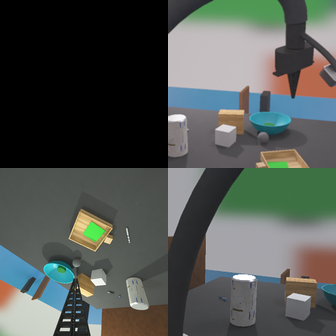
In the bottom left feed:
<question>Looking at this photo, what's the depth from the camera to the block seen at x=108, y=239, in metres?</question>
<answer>The camera is 0.32 m from the block seen at x=108, y=239.</answer>
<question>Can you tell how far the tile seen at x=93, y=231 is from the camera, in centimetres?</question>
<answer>Somewhere near 33 cm.</answer>
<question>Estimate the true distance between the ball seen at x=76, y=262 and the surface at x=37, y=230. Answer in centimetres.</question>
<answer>Approximately 22 cm.</answer>
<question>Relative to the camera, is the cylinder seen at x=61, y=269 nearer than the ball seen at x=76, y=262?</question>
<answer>no</answer>
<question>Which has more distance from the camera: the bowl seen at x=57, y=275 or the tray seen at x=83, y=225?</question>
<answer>My answer is the bowl.</answer>
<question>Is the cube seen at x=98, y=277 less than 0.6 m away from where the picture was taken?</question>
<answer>yes</answer>
